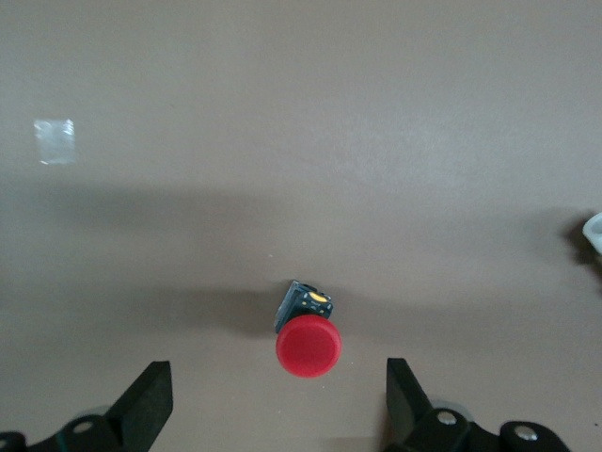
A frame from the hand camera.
(1) What forward advance puts the fingertips level with the red button located at <308, 344>?
Solution: It's 4.9 cm.
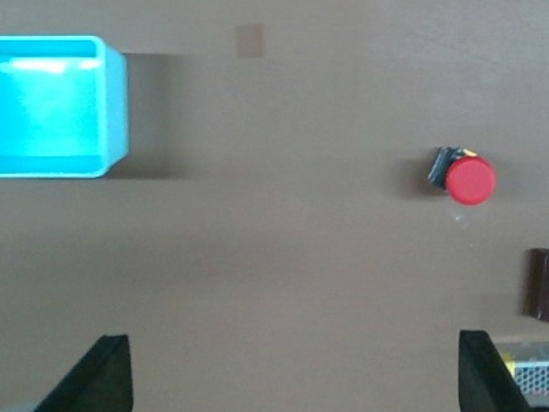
(2) What forward advance puts the fingertips level with the red button located at <469, 175>?
Solution: It's 26.6 cm.
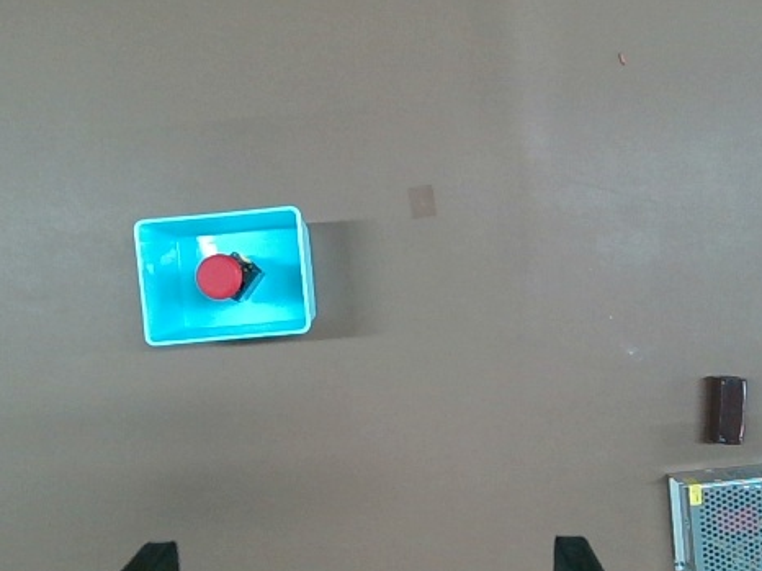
(3) What forward advance puts the fingertips level with the red button located at <218, 275>?
Solution: It's 37.3 cm.
